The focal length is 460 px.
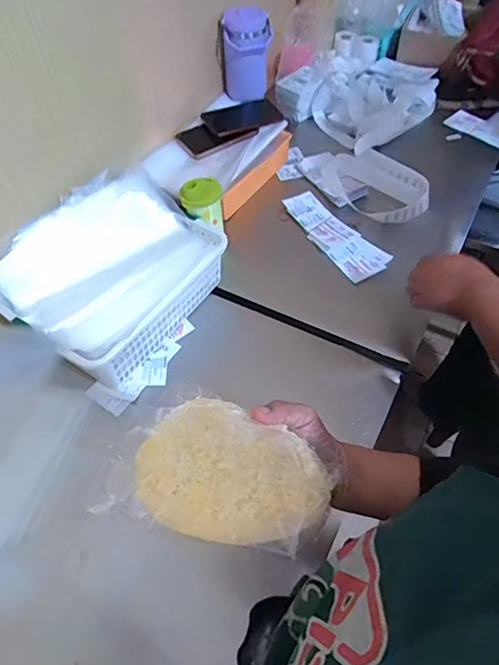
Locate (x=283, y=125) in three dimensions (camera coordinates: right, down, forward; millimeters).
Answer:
(73, -450, 1004)

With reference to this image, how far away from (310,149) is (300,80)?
160 mm

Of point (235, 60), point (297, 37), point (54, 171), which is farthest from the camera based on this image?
point (297, 37)

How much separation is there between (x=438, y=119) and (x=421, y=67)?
25.6 cm

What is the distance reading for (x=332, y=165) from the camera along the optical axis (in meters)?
0.946

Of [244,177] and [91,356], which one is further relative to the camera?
[244,177]

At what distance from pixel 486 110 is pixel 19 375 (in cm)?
115.9

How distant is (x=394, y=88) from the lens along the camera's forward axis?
1.177 metres

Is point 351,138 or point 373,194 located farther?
point 351,138

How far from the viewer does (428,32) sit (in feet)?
4.034

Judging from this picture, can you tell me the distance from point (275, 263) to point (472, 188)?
1.969 ft

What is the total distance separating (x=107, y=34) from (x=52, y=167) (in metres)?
0.238

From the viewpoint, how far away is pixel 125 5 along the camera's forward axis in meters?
0.757

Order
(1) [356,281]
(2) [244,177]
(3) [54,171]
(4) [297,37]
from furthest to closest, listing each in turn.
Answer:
(4) [297,37] → (2) [244,177] → (1) [356,281] → (3) [54,171]

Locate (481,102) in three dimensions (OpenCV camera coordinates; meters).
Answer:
(0.556, -0.550, 1.109)

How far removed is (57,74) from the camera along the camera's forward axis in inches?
26.78

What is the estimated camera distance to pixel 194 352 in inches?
29.53

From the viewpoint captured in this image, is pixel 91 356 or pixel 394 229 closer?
pixel 91 356

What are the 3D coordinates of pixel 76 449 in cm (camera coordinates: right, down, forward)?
(-24.5, 16.5, 65.4)

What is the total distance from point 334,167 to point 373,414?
0.528m

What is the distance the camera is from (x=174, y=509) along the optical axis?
0.315 metres

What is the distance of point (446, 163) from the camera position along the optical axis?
1124 mm

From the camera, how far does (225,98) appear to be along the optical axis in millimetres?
1045
